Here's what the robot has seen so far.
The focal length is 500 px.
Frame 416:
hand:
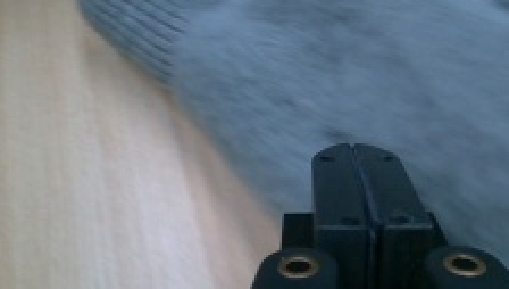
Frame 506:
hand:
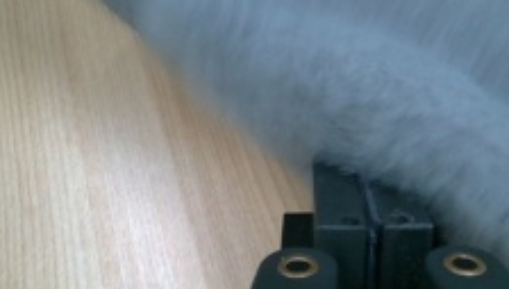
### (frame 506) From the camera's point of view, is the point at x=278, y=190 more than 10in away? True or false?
False

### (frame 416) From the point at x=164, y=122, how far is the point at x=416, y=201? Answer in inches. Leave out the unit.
4.7

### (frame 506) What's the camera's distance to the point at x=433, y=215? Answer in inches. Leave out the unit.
3.4

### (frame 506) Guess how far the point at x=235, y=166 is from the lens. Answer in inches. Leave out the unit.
6.0

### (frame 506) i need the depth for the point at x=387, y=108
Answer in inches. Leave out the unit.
3.5

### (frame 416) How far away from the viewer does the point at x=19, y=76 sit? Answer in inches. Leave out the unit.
8.4

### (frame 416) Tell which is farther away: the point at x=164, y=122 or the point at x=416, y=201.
point at x=164, y=122

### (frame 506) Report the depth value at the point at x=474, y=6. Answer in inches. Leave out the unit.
4.0

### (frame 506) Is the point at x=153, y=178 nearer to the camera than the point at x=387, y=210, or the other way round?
point at x=387, y=210

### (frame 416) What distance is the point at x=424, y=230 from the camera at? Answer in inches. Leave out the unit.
2.9

